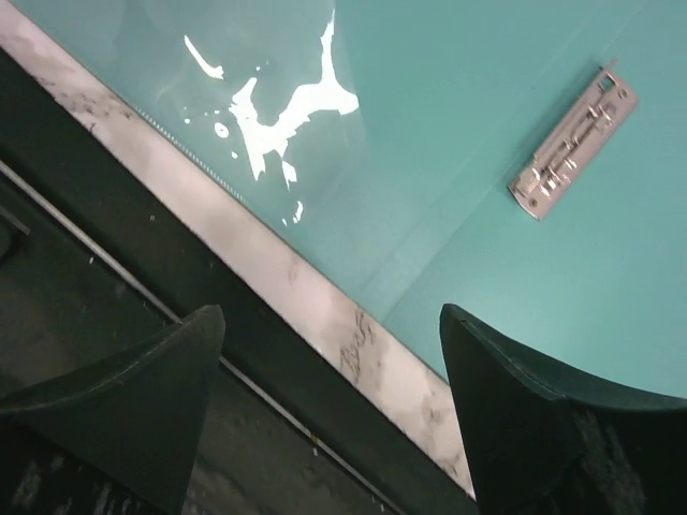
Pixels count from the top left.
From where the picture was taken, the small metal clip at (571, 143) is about 24.3 cm away.
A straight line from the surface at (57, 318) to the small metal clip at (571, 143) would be 28.4 cm long.
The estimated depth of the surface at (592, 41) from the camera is 24.5 cm.
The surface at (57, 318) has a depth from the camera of 19.1 cm.
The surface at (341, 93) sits 21.2 cm from the camera.
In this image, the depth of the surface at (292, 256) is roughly 21.5 cm.
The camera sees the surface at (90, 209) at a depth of 19.0 cm.
